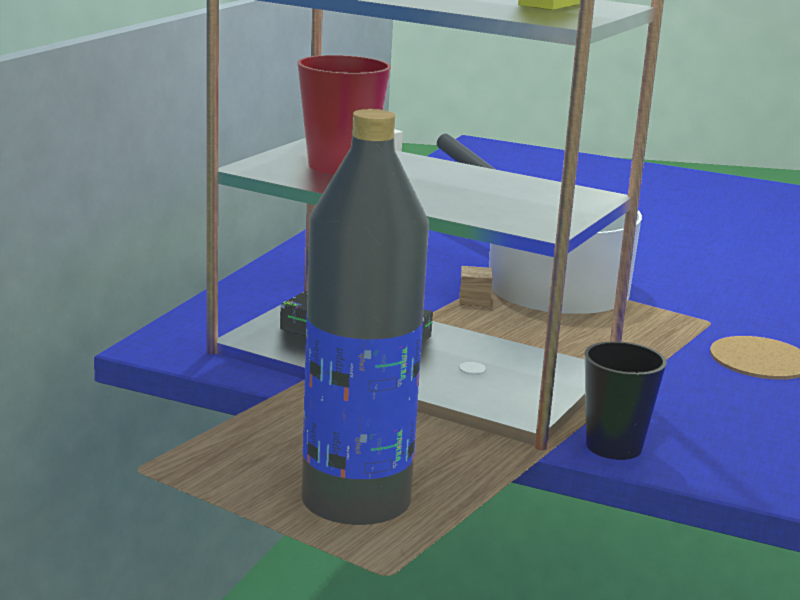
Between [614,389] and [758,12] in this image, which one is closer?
[614,389]

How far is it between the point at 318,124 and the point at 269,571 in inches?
40.92

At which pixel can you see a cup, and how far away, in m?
(337,102), 1.191 m

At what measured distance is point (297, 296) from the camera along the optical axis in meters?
1.327

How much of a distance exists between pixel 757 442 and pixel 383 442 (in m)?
0.385

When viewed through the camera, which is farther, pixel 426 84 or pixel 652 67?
pixel 426 84

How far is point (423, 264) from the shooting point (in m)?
0.949

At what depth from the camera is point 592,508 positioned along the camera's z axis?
2291 millimetres

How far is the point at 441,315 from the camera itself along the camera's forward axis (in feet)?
4.626

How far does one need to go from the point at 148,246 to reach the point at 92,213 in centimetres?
13.5

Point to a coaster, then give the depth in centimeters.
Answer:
(757, 357), 133.8 centimeters

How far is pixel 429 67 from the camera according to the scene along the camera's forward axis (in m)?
4.558

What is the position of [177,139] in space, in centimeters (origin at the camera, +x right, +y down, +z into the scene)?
(-27.6, -19.9, 160.5)

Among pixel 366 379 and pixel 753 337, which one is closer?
pixel 366 379

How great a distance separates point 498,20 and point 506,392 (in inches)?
13.95

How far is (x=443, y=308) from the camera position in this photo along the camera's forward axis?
1.430m

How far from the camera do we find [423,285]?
95.8 centimetres

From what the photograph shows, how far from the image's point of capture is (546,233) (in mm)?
1091

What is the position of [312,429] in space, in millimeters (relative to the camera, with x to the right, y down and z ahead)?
(-67, 99, 985)
